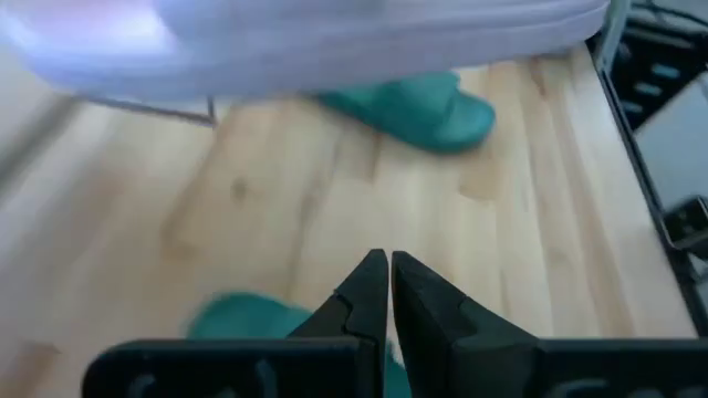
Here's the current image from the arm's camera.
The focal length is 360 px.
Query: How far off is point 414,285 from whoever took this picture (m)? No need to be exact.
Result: Maybe 0.08 m.
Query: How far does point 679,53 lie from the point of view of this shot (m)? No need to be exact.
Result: Maybe 0.61 m.
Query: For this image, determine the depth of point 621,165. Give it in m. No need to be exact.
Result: About 0.44 m.
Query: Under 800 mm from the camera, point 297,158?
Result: Yep.
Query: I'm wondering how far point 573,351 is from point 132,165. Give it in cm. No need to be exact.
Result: Roughly 38 cm.
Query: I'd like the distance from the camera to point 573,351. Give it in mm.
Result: Looks like 35 mm.
